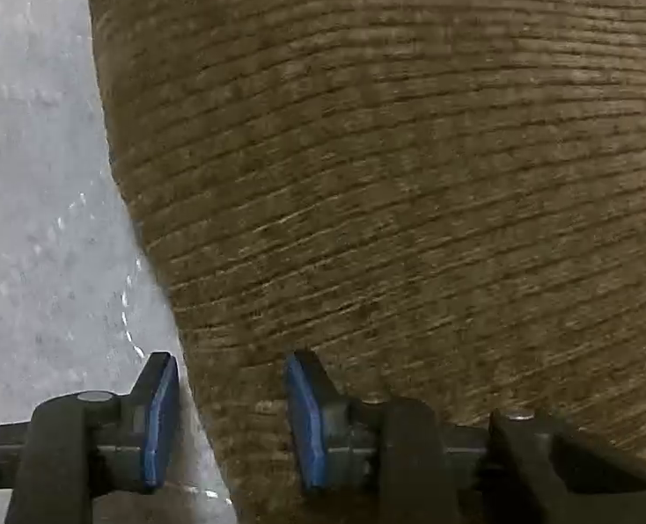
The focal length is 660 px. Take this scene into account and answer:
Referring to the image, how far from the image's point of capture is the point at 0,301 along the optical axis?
0.191 meters

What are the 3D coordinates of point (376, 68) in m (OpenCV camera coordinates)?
(0.015, -0.053, 0.176)

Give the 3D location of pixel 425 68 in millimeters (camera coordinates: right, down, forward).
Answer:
(29, -54, 179)

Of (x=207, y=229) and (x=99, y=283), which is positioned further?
(x=99, y=283)

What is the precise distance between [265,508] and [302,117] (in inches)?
3.78

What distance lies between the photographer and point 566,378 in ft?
0.499

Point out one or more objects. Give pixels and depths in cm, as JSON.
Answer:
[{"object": "pants", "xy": [502, 167], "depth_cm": 16.7}]

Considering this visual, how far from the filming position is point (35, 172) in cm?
21.6

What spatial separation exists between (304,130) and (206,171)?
0.027 m

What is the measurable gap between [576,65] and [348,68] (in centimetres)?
7.8

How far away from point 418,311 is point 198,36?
0.096 meters

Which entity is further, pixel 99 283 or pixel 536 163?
pixel 99 283

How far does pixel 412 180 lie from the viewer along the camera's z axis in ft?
0.534

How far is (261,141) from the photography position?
0.541ft

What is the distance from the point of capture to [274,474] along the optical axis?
0.440ft

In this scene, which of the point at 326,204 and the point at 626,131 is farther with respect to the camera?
the point at 626,131

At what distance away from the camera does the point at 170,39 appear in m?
0.175

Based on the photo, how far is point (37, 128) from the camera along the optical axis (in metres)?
0.225
